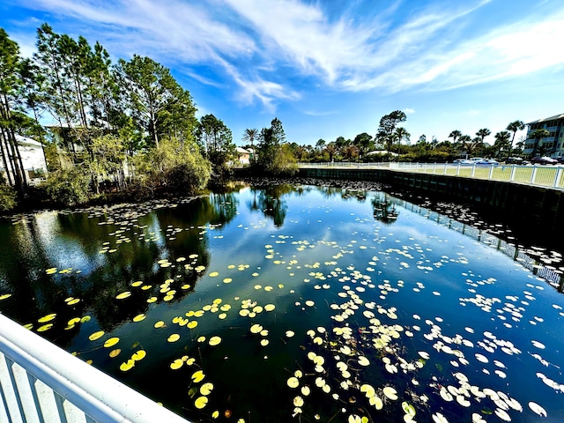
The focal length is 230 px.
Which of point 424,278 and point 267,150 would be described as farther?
point 267,150

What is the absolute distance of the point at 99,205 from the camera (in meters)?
14.7

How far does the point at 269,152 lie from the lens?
3538 cm

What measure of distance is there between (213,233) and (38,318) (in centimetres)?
524

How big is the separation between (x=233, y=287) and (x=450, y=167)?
69.2 feet

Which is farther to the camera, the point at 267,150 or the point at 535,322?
the point at 267,150

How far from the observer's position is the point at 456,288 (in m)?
4.99

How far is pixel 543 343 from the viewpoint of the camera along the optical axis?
3537mm

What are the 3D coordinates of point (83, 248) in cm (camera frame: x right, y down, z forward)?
(-633, 116, 743)

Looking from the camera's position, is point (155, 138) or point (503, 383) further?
point (155, 138)

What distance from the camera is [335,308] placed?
4.35 m

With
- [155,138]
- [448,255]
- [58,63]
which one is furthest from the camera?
[155,138]

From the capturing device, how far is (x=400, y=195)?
1822 cm

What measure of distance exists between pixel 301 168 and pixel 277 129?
732 centimetres

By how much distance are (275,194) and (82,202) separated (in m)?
13.1

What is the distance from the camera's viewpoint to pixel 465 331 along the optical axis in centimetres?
377

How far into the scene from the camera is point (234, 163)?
42094 millimetres

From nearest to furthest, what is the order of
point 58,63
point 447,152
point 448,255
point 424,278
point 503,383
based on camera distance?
point 503,383
point 424,278
point 448,255
point 58,63
point 447,152

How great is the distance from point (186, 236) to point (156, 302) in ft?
13.5

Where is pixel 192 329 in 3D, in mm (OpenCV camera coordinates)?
(-1491, 1961, 3891)

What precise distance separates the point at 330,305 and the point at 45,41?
22666 mm

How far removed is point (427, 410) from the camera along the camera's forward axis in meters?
2.62

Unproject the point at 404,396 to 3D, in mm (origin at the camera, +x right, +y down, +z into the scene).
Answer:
(1449, 2192, 2771)
